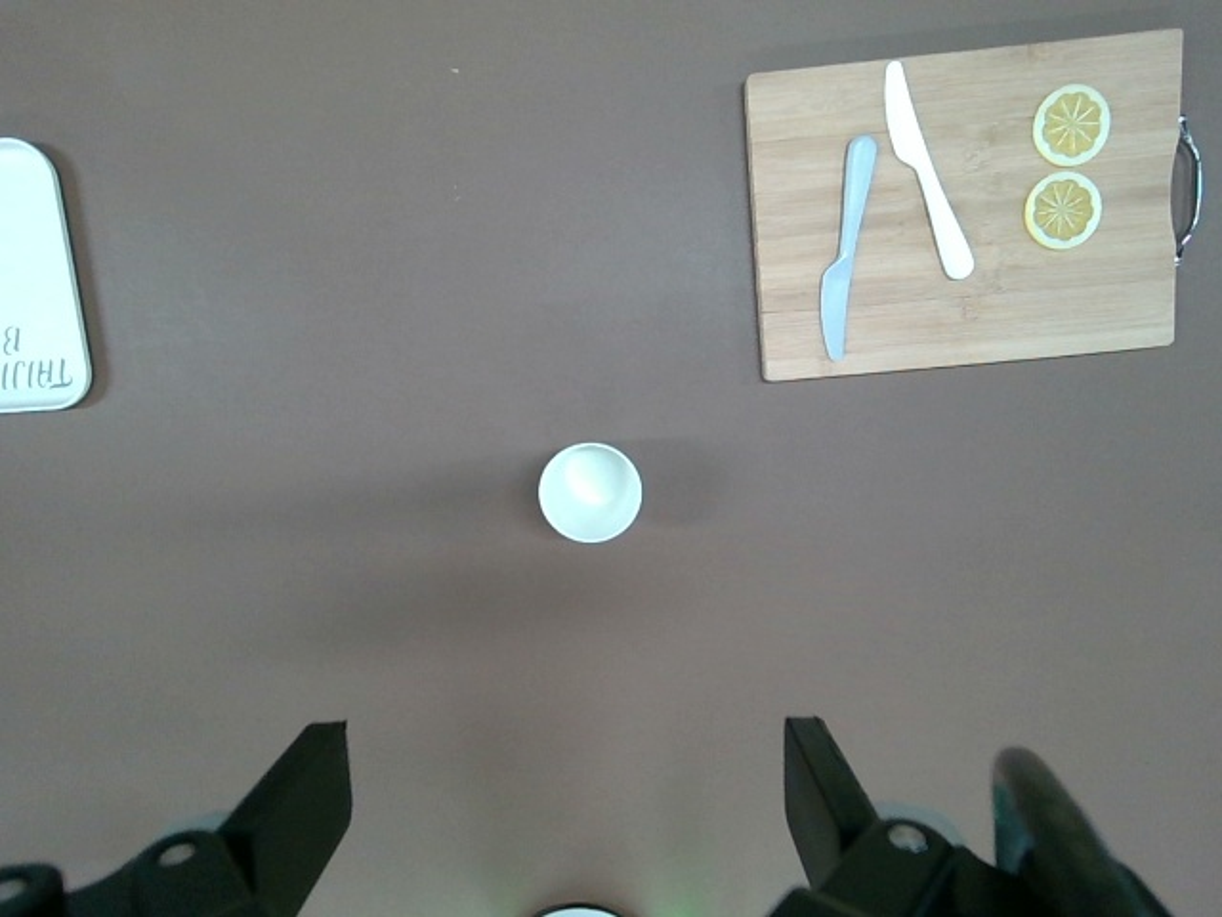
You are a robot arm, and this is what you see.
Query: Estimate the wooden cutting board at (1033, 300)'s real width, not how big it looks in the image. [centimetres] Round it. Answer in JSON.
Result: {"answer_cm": 33}
